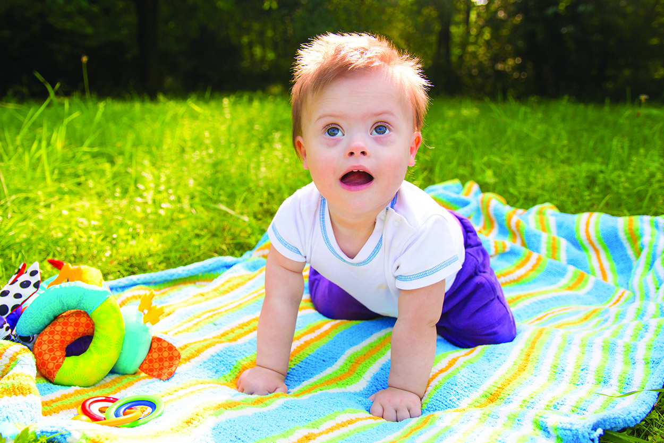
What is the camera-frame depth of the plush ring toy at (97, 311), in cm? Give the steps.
Opposite edges: (15, 330), (124, 330)
Actual size parallel to the image plane ≈ 10.7 cm
Size in pixels = 124 − 15 = 109 px
Focal length ≈ 680 px
Depth = focal length × actual size ÷ size in pixels = 680 × 10.7 ÷ 109 = 66.8 cm
